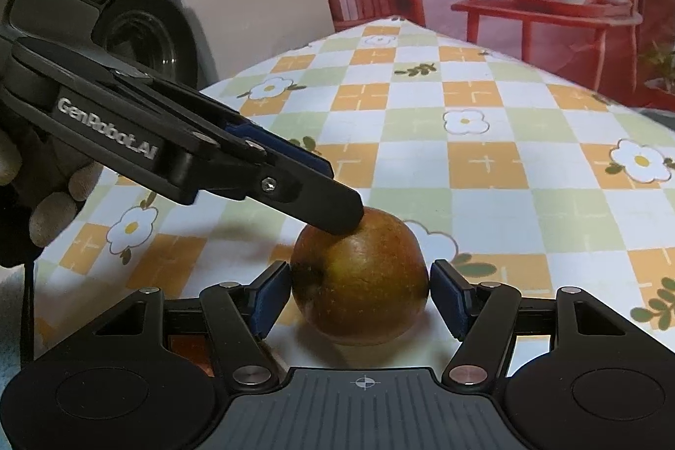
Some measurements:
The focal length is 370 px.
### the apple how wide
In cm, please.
about 5.2 cm

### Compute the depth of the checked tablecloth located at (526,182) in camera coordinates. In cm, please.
about 23.7 cm

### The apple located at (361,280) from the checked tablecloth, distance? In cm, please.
about 16.5 cm

